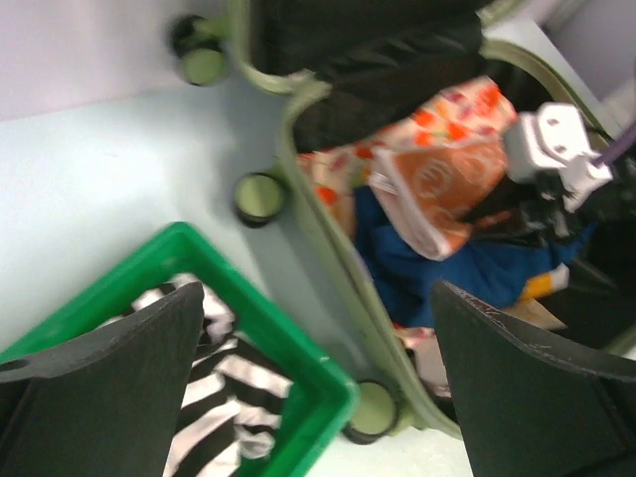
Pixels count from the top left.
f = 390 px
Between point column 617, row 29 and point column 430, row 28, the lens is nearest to point column 430, row 28.
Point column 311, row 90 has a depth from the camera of 422 mm.
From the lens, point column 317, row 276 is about 459 mm away.
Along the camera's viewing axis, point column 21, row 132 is 437 mm out.
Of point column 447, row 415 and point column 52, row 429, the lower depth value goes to point column 52, row 429.
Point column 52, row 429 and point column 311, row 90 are 408 mm apart.
